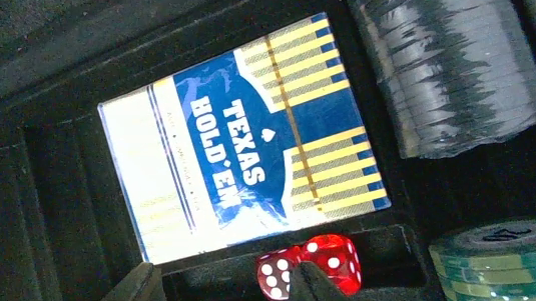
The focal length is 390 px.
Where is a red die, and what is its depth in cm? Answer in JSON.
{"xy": [275, 265], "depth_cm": 13.6}
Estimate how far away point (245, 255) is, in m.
0.145
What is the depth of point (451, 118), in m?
0.102
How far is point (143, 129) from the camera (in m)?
0.145
